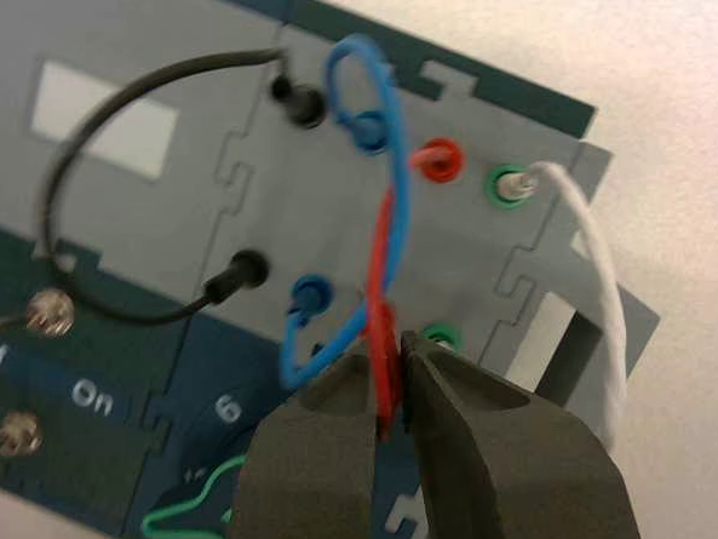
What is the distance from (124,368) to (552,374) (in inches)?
6.34

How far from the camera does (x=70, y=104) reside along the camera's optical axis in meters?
0.17

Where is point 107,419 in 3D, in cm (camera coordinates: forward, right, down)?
(19.9, -9.7, 5.8)

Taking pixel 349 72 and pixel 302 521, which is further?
pixel 349 72

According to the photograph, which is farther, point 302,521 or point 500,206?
point 500,206

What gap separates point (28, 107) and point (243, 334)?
4.25 inches

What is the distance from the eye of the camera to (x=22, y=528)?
33.0 centimetres

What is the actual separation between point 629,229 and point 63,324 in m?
0.25

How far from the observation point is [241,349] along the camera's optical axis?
186 mm

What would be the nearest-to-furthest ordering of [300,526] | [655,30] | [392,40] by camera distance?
1. [300,526]
2. [392,40]
3. [655,30]

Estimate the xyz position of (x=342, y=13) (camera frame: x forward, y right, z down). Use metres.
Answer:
(0.157, -0.005, -0.079)

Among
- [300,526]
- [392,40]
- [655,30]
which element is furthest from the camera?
[655,30]

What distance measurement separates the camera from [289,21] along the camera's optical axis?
0.16 meters

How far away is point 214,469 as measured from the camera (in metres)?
0.19

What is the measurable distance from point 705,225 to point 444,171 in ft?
0.52

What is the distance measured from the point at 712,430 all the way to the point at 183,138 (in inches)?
11.26

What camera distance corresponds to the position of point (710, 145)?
233 mm

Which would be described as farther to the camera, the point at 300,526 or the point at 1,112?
the point at 1,112

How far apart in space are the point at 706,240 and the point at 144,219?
24.8 cm

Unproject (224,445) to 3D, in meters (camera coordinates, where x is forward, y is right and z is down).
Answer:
(0.196, -0.051, 0.066)

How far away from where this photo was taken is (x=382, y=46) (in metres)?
0.16

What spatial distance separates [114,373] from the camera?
19.4 centimetres

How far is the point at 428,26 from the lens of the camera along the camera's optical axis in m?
0.23
